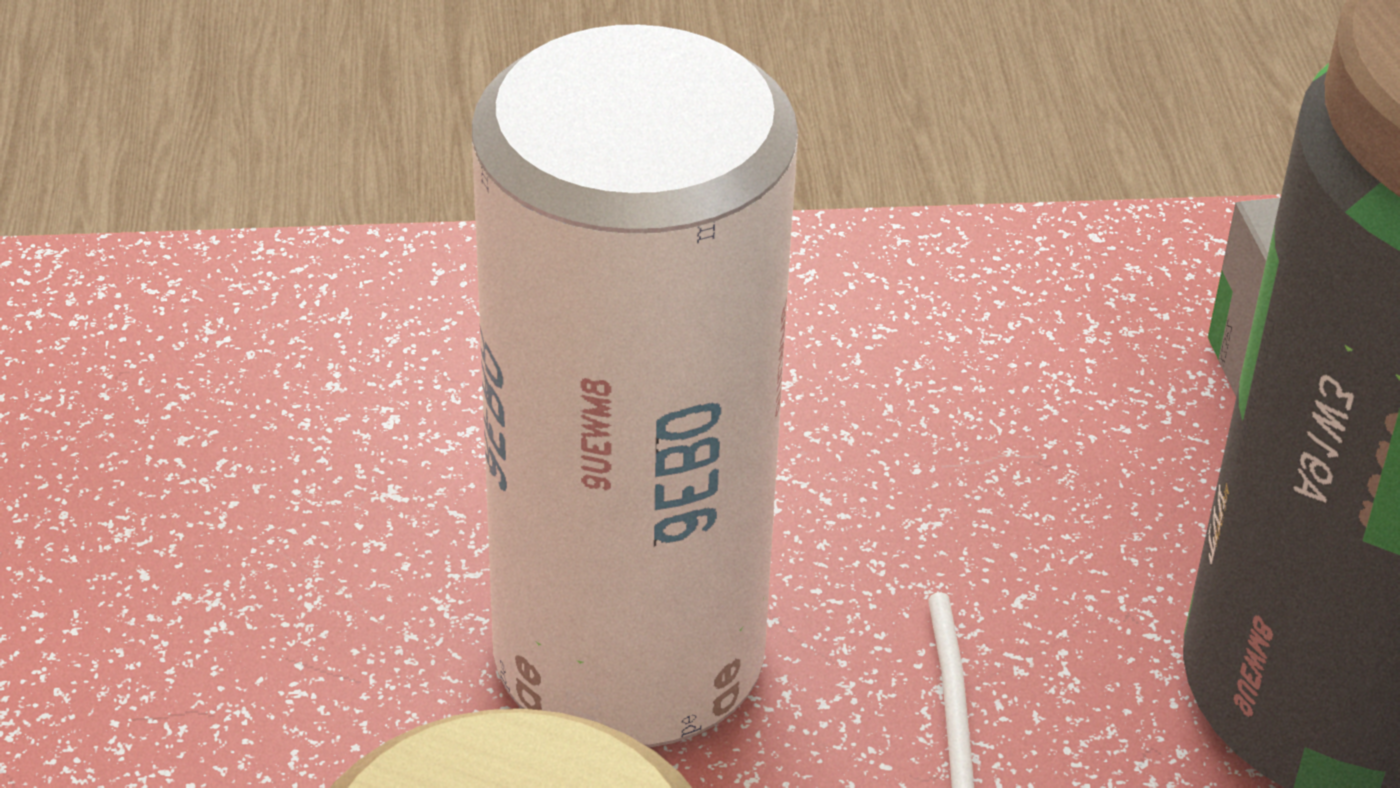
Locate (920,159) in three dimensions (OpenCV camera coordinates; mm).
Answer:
(180, -191, 2175)

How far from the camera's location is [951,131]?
2203mm

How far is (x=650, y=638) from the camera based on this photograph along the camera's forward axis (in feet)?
1.58

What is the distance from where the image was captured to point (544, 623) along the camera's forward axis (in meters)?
0.48

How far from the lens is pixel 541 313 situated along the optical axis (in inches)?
17.05

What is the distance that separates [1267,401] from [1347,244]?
44 mm

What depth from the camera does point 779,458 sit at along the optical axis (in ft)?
1.85

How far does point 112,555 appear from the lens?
540mm

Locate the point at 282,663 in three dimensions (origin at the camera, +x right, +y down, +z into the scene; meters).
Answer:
(-0.081, 0.052, 0.520)

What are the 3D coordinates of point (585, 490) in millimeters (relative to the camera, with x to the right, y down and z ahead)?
(-20, 16, 456)

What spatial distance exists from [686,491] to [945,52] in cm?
186.5

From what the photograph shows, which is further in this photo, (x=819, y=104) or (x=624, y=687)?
(x=819, y=104)

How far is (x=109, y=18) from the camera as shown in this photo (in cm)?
229.0

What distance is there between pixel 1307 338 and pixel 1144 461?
0.13 meters

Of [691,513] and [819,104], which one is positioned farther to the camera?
[819,104]

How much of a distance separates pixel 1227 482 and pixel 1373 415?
0.171ft

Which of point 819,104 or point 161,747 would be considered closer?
point 161,747

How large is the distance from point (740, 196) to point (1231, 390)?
20.0cm

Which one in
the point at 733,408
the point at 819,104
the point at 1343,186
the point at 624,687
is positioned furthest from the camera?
the point at 819,104

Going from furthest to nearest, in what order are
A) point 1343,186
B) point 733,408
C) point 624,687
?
point 624,687, point 733,408, point 1343,186

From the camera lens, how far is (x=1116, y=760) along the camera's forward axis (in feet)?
1.66

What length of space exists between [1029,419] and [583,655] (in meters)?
0.14

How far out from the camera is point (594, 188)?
0.42 metres
